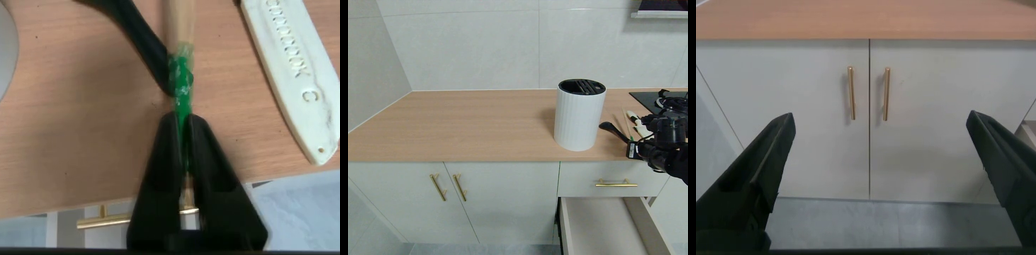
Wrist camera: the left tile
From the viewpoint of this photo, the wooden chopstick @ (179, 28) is 165 mm away.
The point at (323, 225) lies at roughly 802 mm from the camera.
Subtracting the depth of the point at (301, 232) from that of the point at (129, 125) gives -653 mm.
